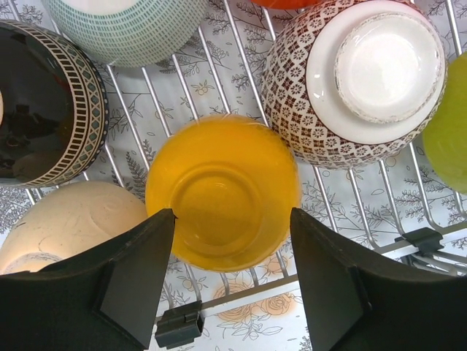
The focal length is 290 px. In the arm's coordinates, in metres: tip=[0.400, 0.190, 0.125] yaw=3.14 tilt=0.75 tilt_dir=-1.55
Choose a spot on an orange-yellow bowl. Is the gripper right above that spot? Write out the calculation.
Orange-yellow bowl: at (226, 175)
Where the gripper would land: (231, 213)
Offset right in the picture ≈ -0.002 m
Offset up in the picture ≈ 0.021 m
Picture right, in the arm's axes = (cos(yaw), sin(yaw)) = (cos(3.14), sin(3.14)) = (-1.000, 0.002)
Picture up, in the arm's axes = (-sin(yaw), cos(yaw)) = (-0.002, -1.000)
Move = offset right × picture right + offset up × picture up = -0.002 × (-1.000, 0.002) + 0.021 × (-0.002, -1.000) = (0.002, -0.021) m
New position = tip + move = (0.400, 0.190) + (0.002, -0.021) = (0.402, 0.169) m
Length of the move = √(0.002² + (-0.021)²) = 0.021 m
Lined up (within 0.02 m)? 0.021 ≥ 0.02, so no
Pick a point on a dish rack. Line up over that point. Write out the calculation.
Dish rack: at (266, 290)
Where the gripper would land: (231, 213)
Offset right in the picture ≈ 0.023 m
Offset up in the picture ≈ -0.065 m
Picture right, in the arm's axes = (cos(yaw), sin(yaw)) = (cos(3.14), sin(3.14)) = (-1.000, 0.002)
Picture up, in the arm's axes = (-sin(yaw), cos(yaw)) = (-0.002, -1.000)
Move = offset right × picture right + offset up × picture up = 0.023 × (-1.000, 0.002) + (-0.065) × (-0.002, -1.000) = (-0.023, 0.065) m
New position = tip + move = (0.400, 0.190) + (-0.023, 0.065) = (0.377, 0.255) m
Length of the move = √((-0.023)² + 0.065²) = 0.069 m
Lined up to begin with (within 0.02 m)? 0.069 ≥ 0.02, so no
